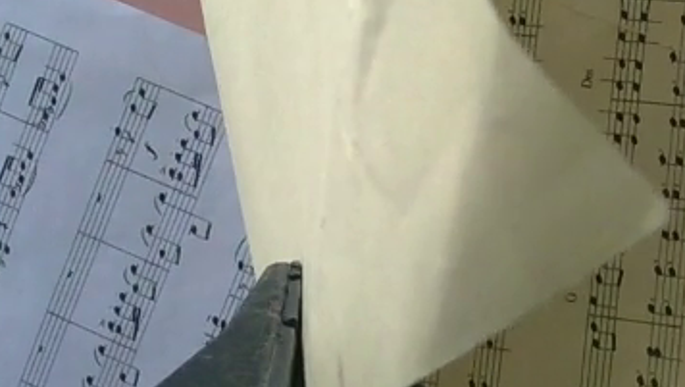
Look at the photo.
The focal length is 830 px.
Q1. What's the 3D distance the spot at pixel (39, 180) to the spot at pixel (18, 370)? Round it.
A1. 0.05 m.

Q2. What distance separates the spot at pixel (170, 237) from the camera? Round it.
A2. 0.22 m.

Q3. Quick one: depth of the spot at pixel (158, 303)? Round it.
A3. 0.22 m.

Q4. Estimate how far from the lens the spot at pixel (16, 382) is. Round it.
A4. 0.23 m.

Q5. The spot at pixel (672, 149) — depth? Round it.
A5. 0.21 m.

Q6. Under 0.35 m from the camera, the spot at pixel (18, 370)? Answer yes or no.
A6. Yes.

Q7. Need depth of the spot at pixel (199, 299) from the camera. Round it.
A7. 0.22 m.

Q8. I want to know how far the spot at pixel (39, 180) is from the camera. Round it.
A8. 0.23 m.

